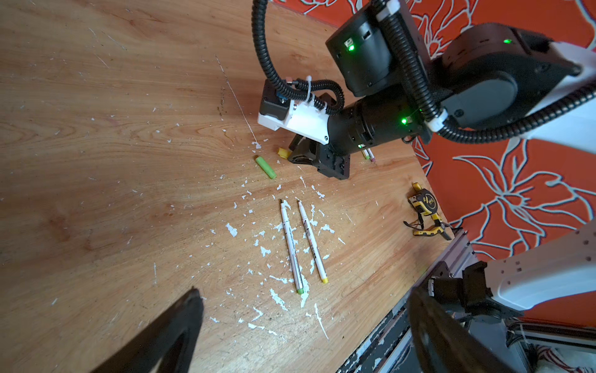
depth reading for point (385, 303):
398 mm.
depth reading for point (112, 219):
228 mm.
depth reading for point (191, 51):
354 mm.
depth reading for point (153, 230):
245 mm.
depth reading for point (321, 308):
325 mm.
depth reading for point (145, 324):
215 mm.
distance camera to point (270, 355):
267 mm.
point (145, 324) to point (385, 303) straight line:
378 mm.
